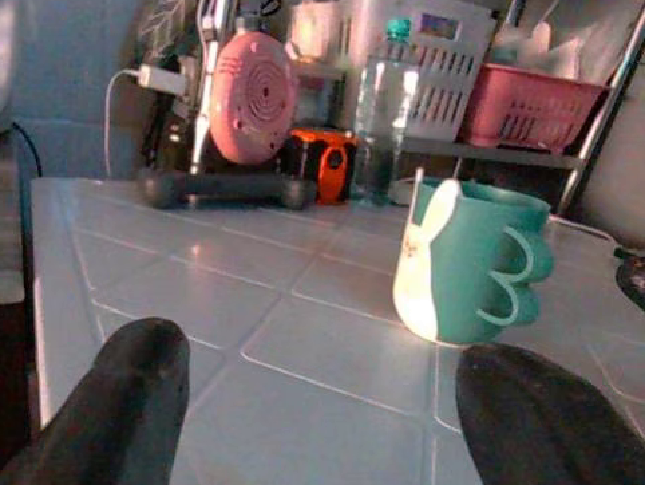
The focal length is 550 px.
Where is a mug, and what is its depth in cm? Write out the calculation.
Position in the image: (467, 263)
Opposite edges: (400, 249), (541, 281)
Apparent size = √((541 − 400)² + (281 − 249)²) = 145 px
Real size ≈ 8.9 cm
Distance = focal length × real size ÷ apparent size = 550 × 8.9 ÷ 145 = 33.8 cm
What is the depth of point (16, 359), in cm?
38.5
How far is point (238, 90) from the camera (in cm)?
63.0
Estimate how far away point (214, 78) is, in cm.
62.7
